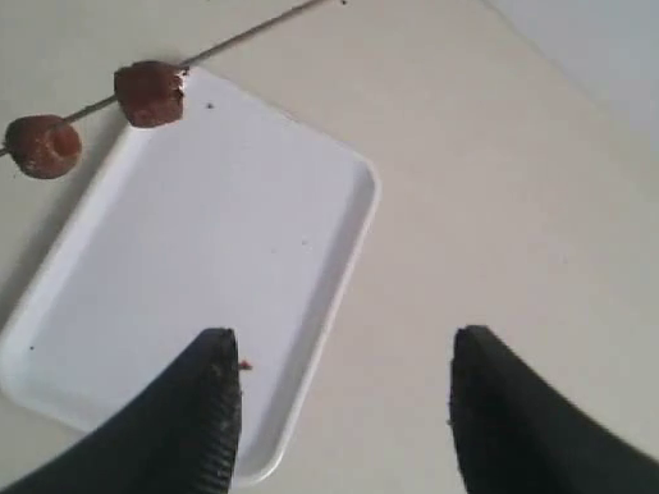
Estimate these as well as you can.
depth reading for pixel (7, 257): 17 inches
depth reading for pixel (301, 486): 18 inches
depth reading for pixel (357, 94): 21 inches
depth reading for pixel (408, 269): 20 inches
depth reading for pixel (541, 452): 3 inches
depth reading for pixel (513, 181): 23 inches
